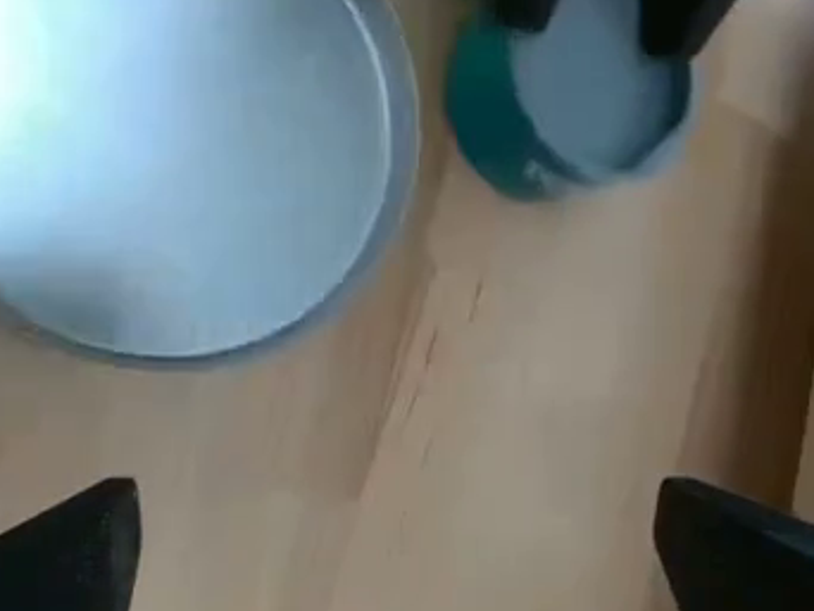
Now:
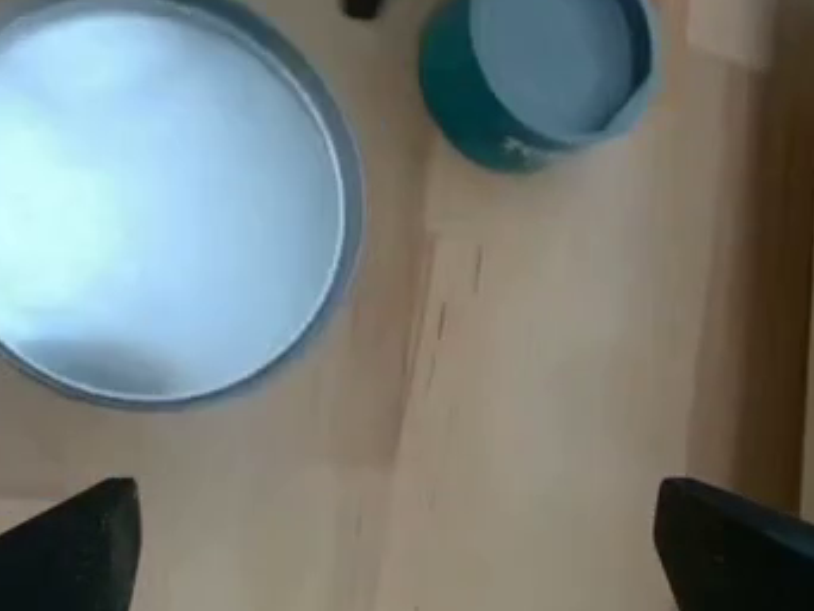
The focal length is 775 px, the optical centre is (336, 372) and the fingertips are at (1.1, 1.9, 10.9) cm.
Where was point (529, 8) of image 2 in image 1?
[570, 29]
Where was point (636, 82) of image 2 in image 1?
[669, 125]
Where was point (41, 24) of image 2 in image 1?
out of view
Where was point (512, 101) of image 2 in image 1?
[541, 122]
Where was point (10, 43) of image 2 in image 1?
out of view
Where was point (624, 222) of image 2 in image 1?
[634, 270]
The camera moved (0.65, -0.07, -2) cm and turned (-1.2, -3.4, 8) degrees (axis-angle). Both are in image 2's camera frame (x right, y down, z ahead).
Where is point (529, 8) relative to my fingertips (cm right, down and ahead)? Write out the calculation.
Same point in image 1: (570, 29)
Lens distortion: small
Corrected for the turn = (570, 29) rotated by (1.2, 3.4, -8) degrees = (571, -30)
Shift in x = 571 - 529 = 42 px
Pixels from centre = 571 - 336 = 235 px
Depth = (focal length × move right - pixels from centre × move ahead) / shift = (775 × 0.65 - 235 × (-2)) / 42 = (503.75 - (-470)) / 42 = 973.75 / 42 = 23.2 cm
Right of the camera = (x - centre x) × depth / focal length = (529 - 336) × 23.2 / 775 = 5.8 cm
Down from the camera = (y - centre y) × depth / focal length = (8 - 372) × 23.2 / 775 = -10.9 cm
From the fingertips = (right, down, depth) - fingertips = (5.8, -10.9, 23.2) - (1.1, 1.9, 10.9) = (4.7, -12.8, 12.3) cm
Between the fingers? no
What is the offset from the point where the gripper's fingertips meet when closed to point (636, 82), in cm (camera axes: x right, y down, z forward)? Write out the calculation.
Same point in image 1: (669, 125)
Lens distortion: small
Corrected for the turn = (669, 125) rotated by (1.2, 3.4, -8) degrees = (687, 51)
Shift in x = 687 - 636 = 51 px
Pixels from centre = 687 - 336 = 351 px
Depth = (focal length × move right - pixels from centre × move ahead) / shift = (775 × 0.65 - 351 × (-2)) / 51 = (503.75 - (-702)) / 51 = 1205.75 / 51 = 23.6 cm
Right of the camera ≈ 9.3 cm
Down from the camera ≈ -9.0 cm
From the fingertips = (right, down, depth) - fingertips = (9.3, -9.0, 23.6) - (1.1, 1.9, 10.9) = (8.2, -10.9, 12.7) cm
Between the fingers? no
